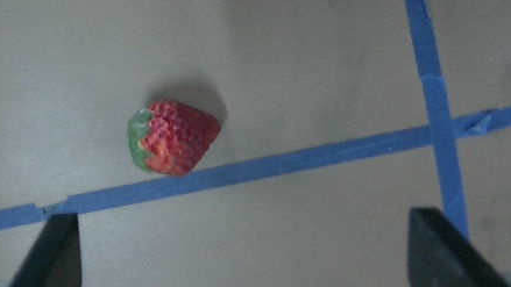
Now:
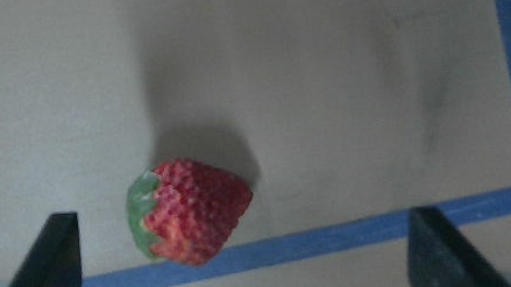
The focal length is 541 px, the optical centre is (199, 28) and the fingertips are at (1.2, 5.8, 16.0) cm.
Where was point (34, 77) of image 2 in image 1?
[59, 36]
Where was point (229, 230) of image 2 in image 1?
[203, 151]
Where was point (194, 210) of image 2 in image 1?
[178, 135]
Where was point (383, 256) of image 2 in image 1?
[317, 178]
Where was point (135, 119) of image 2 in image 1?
[134, 70]
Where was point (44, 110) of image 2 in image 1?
[65, 62]
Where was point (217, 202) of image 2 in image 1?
[194, 130]
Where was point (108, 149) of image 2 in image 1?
[114, 92]
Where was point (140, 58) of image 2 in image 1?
[139, 24]
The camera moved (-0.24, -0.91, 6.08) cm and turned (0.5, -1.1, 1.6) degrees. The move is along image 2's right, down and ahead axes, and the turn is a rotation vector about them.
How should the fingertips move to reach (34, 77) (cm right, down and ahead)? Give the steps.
Same point in image 1: (59, 36)
Lens distortion: small
With the camera's turn undone = (59, 36) rotated by (-0.5, 1.1, -1.6) degrees = (70, 44)
Parallax in x = 70 − 34 = 36 px
Pixels from centre = 70 − 199 = -129 px
Depth = (focal length × move right − pixels from centre × move ahead) ÷ parallax = (541 × (-0.24) − (-129) × 6.08) ÷ 36 = (-129.84 − (-784.32)) ÷ 36 = 654.48 ÷ 36 = 18.2 cm
Right of the camera = (x − centre x) × depth ÷ focal length = (34 − 199) × 18.2 ÷ 541 = -5.6 cm
Down from the camera = (y − centre y) × depth ÷ focal length = (77 − 28) × 18.2 ÷ 541 = 1.6 cm
Offset = (right, down, depth) − fingertips = (-5.6, 1.6, 18.2) − (1.2, 5.8, 16.0) = (-6.8, -4.2, 2.2) cm
Between the fingers? no
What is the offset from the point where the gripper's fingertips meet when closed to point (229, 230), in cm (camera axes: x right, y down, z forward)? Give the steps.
Same point in image 1: (203, 151)
Lens distortion: small
With the camera's turn undone = (203, 151) rotated by (-0.5, 1.1, -1.6) degrees = (217, 156)
Parallax in y = 156 − 230 = -74 px
Pixels from centre = 156 − 28 = 128 px
Depth = (focal length × move down − pixels from centre × move ahead) ÷ parallax = (541 × (-0.91) − 128 × 6.08) ÷ (-74) = (-492.31 − 778.24) ÷ (-74) = -1270.55 ÷ (-74) = 17.2 cm
Right of the camera = (x − centre x) × depth ÷ focal length = (229 − 199) × 17.2 ÷ 541 = 1.0 cm
Down from the camera = (y − centre y) × depth ÷ focal length = (230 − 28) × 17.2 ÷ 541 = 6.4 cm
Offset = (right, down, depth) − fingertips = (1.0, 6.4, 17.2) − (1.2, 5.8, 16.0) = (-0.2, 0.6, 1.2) cm
Between the fingers? maybe
